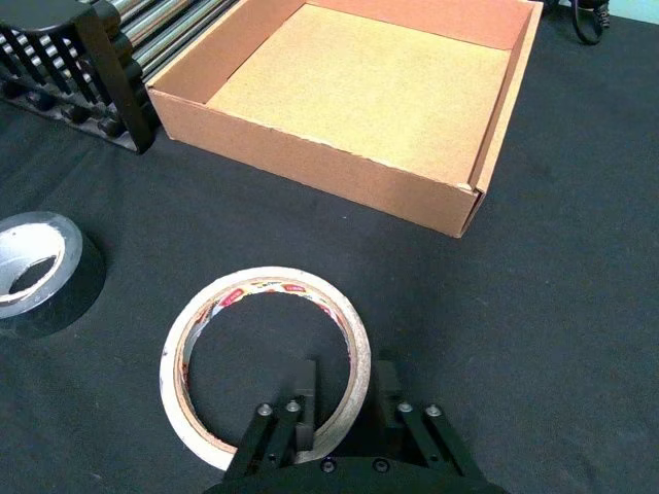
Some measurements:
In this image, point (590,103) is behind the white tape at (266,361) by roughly 0.101 m.
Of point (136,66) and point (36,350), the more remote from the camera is point (136,66).
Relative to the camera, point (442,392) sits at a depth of 0.180 m.
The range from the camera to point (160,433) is 0.171 m.
